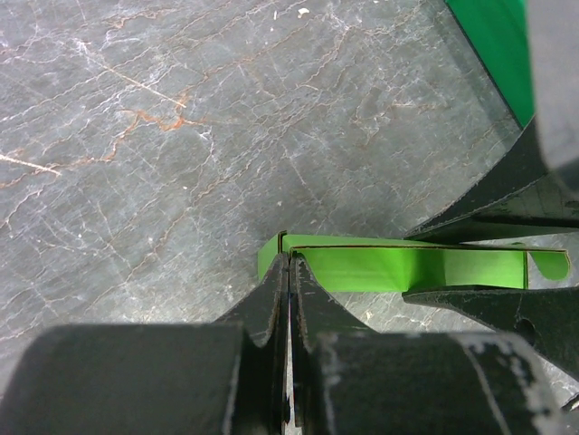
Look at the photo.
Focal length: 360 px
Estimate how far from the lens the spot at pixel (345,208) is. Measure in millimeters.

approximately 250 mm

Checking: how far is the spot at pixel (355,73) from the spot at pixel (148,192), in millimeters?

approximately 176 mm

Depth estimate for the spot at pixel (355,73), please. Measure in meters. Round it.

approximately 0.27 m

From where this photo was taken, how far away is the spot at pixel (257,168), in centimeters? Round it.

approximately 24 cm

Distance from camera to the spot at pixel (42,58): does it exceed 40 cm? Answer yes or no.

no

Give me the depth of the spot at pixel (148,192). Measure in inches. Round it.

approximately 9 in

